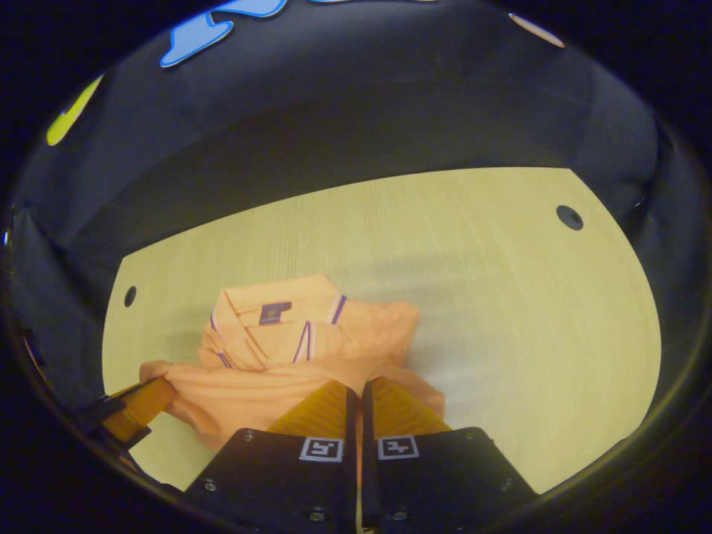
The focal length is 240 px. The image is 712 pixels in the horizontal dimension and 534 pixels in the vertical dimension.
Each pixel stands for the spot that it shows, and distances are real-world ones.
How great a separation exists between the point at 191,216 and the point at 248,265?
209 millimetres

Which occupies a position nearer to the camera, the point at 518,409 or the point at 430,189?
the point at 518,409

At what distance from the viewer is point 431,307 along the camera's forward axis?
263mm

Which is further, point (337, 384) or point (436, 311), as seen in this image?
point (436, 311)

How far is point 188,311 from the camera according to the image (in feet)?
1.045

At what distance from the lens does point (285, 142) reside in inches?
11.38

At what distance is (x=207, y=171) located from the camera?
0.306m

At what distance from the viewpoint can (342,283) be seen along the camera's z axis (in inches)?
11.96

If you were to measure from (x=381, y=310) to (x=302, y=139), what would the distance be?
28.5cm

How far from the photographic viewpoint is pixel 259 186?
1.182 feet

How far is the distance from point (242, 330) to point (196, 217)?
0.304 meters

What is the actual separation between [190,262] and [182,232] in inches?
5.41

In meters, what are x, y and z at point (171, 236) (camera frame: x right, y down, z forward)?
(-0.444, -0.088, 0.441)

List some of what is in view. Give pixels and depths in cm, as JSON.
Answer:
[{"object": "collar", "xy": [298, 292], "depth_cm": 29.4}]

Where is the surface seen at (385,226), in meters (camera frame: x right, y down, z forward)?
(0.043, -0.068, 0.343)

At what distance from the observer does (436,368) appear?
22.2 cm

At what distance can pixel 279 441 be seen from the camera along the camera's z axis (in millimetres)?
60

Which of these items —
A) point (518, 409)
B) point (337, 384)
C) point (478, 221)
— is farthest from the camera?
point (478, 221)
